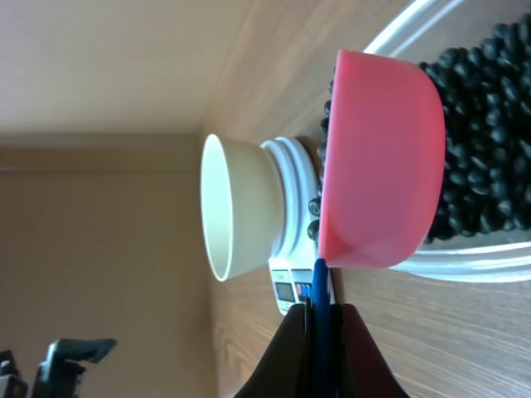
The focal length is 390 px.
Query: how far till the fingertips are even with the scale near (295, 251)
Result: 298 millimetres
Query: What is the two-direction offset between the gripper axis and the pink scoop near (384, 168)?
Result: Right by 16 millimetres, up by 28 millimetres
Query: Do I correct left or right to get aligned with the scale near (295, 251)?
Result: Left
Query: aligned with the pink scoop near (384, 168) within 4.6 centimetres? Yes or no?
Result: Yes
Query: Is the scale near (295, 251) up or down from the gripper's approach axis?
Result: Down
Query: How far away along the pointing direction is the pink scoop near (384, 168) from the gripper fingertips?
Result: 29 millimetres
